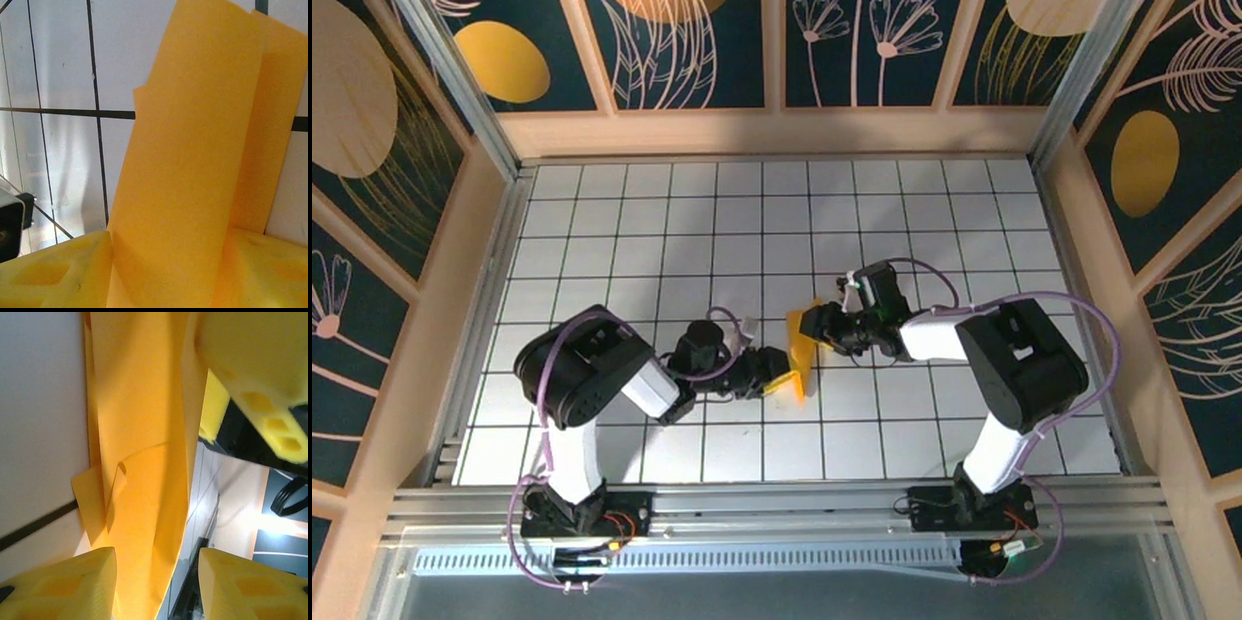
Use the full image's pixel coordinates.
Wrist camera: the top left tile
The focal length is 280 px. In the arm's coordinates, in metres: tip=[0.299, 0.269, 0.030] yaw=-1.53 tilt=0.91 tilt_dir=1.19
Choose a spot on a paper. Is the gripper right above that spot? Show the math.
Paper: pixel (203, 146)
Where the gripper would land: (166, 244)
Error right in the image ≈ 0.014 m
Error up in the image ≈ 0.035 m
Image right, in the arm's axes = (cos(yaw), sin(yaw)) = (cos(-1.53), sin(-1.53)) = (0.041, -0.999)
Image up, in the arm's axes = (-sin(yaw), cos(yaw)) = (0.999, 0.041)
Move = error right × image right + error up × image up = 0.014 × (0.041, -0.999) + 0.035 × (0.999, 0.041) = (0.036, -0.013) m
Target = tip + move = (0.299, 0.269) + (0.036, -0.013) = (0.335, 0.256) m
Length of the move = √(0.036² + (-0.013)²) = 0.038 m
Lined up (within 0.02 m)? 0.038 ≥ 0.02, so no
